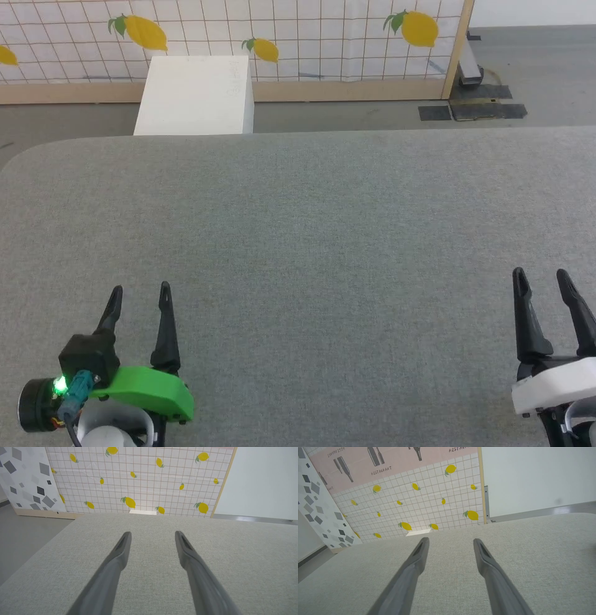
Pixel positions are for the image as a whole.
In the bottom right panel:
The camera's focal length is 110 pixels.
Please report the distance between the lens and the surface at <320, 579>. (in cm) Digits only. 34.9
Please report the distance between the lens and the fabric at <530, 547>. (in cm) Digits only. 25.1
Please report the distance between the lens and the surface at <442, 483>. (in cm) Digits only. 81.2
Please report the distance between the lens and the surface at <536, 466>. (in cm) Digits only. 83.9
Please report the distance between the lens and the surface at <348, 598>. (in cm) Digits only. 24.4
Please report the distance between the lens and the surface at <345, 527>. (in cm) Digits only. 112.1
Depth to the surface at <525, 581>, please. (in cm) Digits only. 18.5
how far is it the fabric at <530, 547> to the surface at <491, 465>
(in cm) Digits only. 84.2
